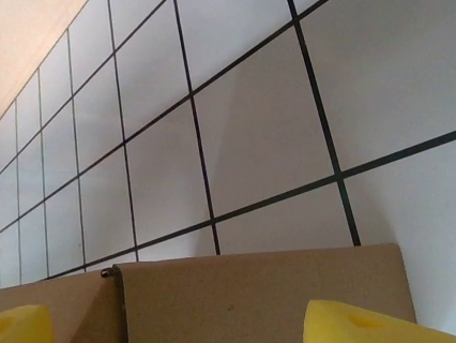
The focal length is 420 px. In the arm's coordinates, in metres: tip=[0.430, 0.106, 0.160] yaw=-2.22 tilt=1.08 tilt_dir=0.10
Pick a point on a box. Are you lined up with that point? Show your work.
Box: at (194, 339)
Where the gripper would land if lowered straight down: (447, 295)
Offset right in the picture ≈ -0.016 m
Offset up in the picture ≈ -0.006 m
Picture right, in the arm's axes = (cos(yaw), sin(yaw)) = (cos(-2.22), sin(-2.22)) = (-0.605, -0.797)
Picture up, in the arm's axes = (-sin(yaw), cos(yaw)) = (0.797, -0.605)
Move = offset right · picture right + offset up · picture up = -0.016 · (-0.605, -0.797) + (-0.006) · (0.797, -0.605) = (0.005, 0.016) m
Target = tip + move = (0.430, 0.106) + (0.005, 0.016) = (0.435, 0.122) m
Length of the move = √(0.005² + 0.016²) = 0.017 m
Lined up (within 0.02 m)? 0.017 < 0.02, so yes
